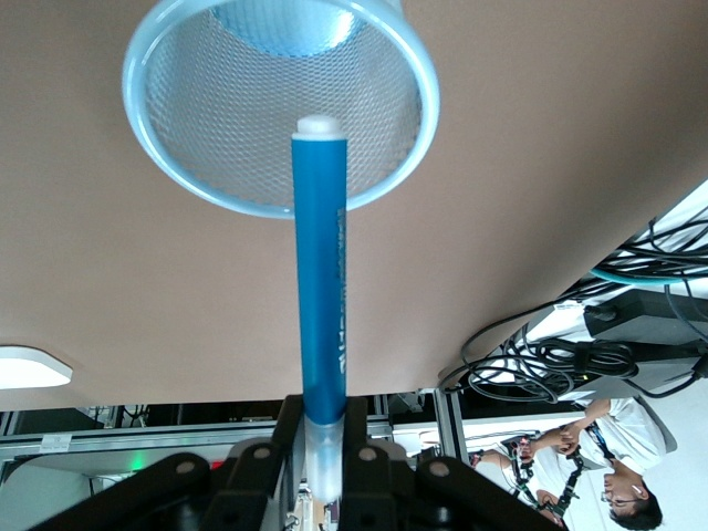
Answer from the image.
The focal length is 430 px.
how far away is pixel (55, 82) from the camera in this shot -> 208 mm
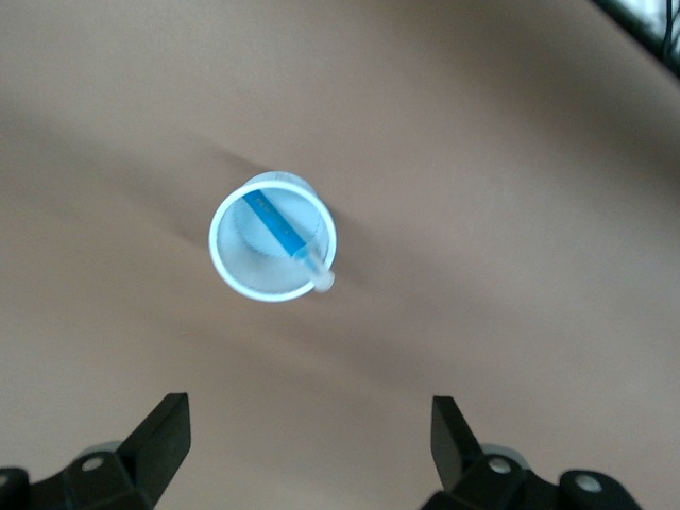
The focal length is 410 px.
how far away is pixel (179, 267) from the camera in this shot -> 386 mm
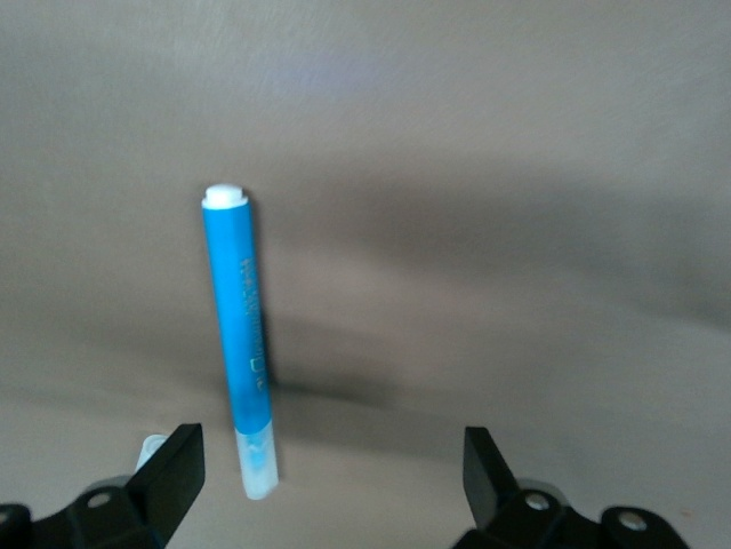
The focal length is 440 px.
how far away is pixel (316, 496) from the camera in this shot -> 200 mm
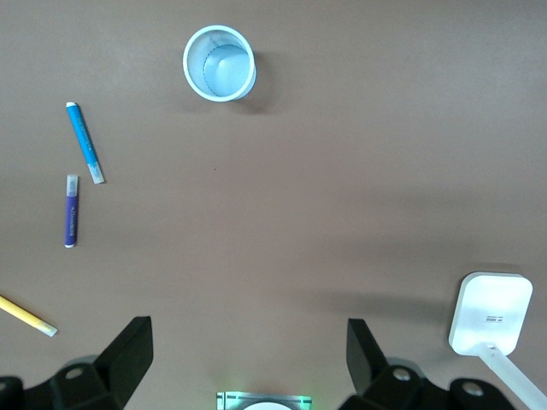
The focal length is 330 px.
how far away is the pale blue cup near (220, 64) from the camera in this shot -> 496 mm
